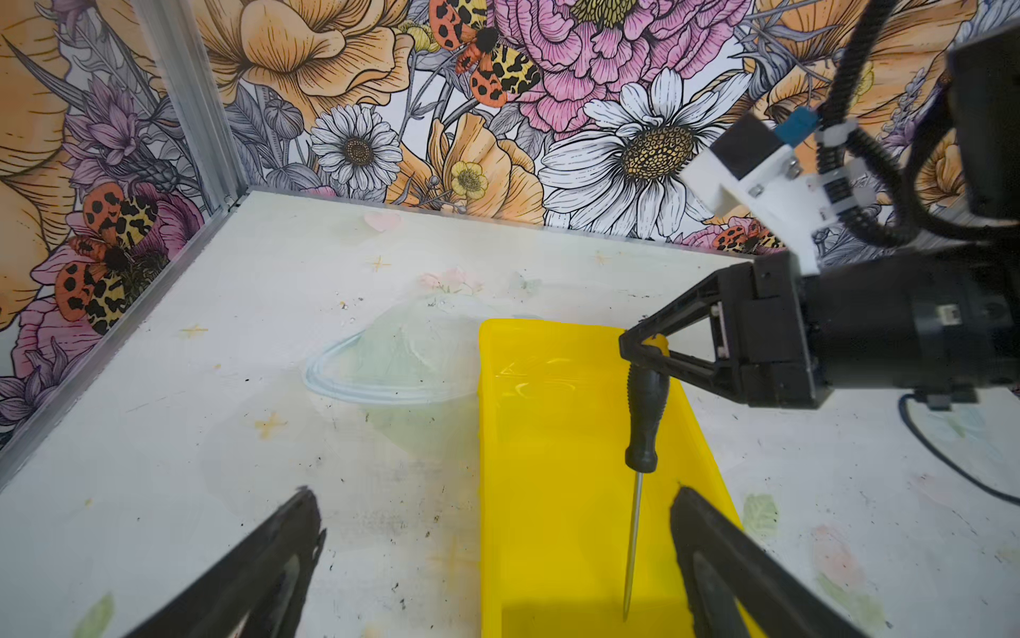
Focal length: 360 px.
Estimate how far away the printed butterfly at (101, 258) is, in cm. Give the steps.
Physical size: about 12.8 cm
Edges: (83, 316), (123, 193)
Apparent size = sqrt((123 - 83)^2 + (316 - 193)^2) = 129 px
Depth = focal length * physical size / apparent size = 360 * 12.8 / 129 = 35.7 cm
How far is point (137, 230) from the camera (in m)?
0.412
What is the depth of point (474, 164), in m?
0.550
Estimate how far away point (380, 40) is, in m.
0.447
